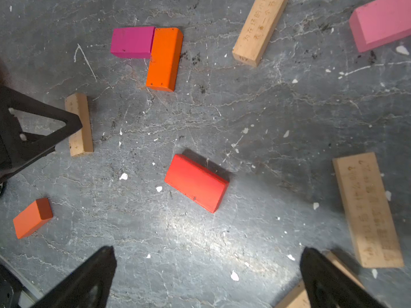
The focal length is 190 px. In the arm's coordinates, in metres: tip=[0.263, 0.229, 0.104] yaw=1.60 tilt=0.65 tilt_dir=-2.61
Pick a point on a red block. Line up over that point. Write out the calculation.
Red block: pixel (196, 182)
Spot straight below the gripper: (245, 213)
Offset right in the image ≈ -0.045 m
Offset up in the image ≈ 0.026 m
Image right, in the arm's axes = (cos(yaw), sin(yaw)) = (cos(1.60), sin(1.60)) = (-0.029, 1.000)
Image up, in the arm's axes = (-sin(yaw), cos(yaw)) = (-1.000, -0.029)
Move = offset right × image right + offset up × image up = -0.045 × (-0.029, 1.000) + 0.026 × (-1.000, -0.029) = (-0.025, -0.046) m
New position = tip + move = (0.263, 0.229) + (-0.025, -0.046) = (0.238, 0.183) m
Length of the move = √((-0.025)² + (-0.046)²) = 0.052 m
Lined up before moving (within 0.02 m)? 0.052 ≥ 0.02, so no
